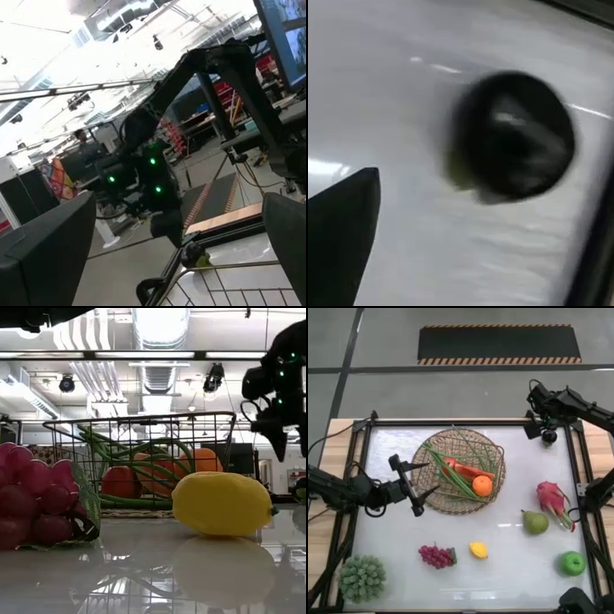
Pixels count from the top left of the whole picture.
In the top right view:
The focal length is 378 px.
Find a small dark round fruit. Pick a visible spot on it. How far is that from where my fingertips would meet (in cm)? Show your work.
Where the fingertips would meet: at (504, 187), depth ≈ 10.9 cm
Small dark round fruit: at (514, 137), depth ≈ 17.5 cm
Forward = object depth - fingertip depth = 17.5 - 10.9 = 6.6 cm
Right of the fingertips ≈ 1.1 cm
Down from the fingertips ≈ -1.2 cm
Total distance = √(forward² + right² + down²) = √(6.6² + 1.1² + (-1.2)²) = 6.8 cm
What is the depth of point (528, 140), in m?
0.18
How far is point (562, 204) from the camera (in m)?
0.23
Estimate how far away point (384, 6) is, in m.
0.20
